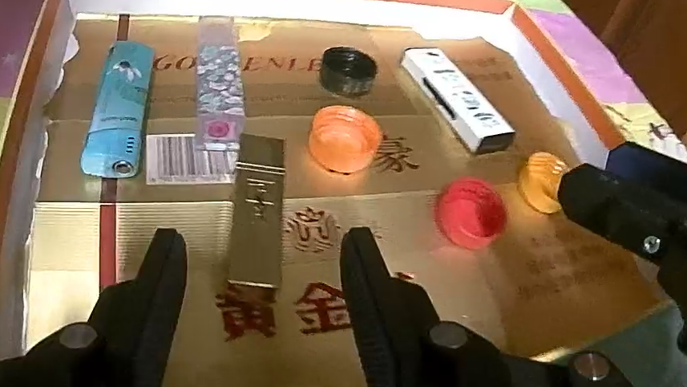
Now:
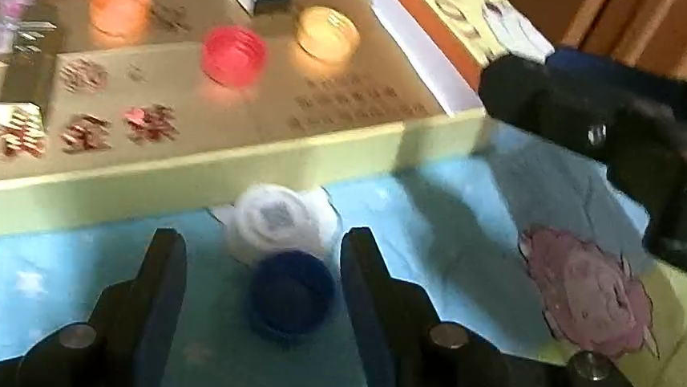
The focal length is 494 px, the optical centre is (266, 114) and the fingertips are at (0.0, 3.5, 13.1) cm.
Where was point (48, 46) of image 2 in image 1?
[277, 192]
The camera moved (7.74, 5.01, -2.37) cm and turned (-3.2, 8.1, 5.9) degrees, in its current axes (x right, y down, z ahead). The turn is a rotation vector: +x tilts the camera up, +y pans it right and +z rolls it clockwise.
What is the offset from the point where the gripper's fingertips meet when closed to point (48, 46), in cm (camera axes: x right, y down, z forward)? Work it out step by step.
In image 1: (277, 192)
Lens distortion: too large to triangulate
Depth by eye ≈ 19.6 cm
Right of the camera ≈ -9.4 cm
Down from the camera ≈ -2.9 cm
From the fingertips = (right, down, depth) − fingertips = (-9.4, -2.9, 19.6) − (0.0, 3.5, 13.1) = (-9.4, -6.4, 6.5) cm
Between the fingers? no
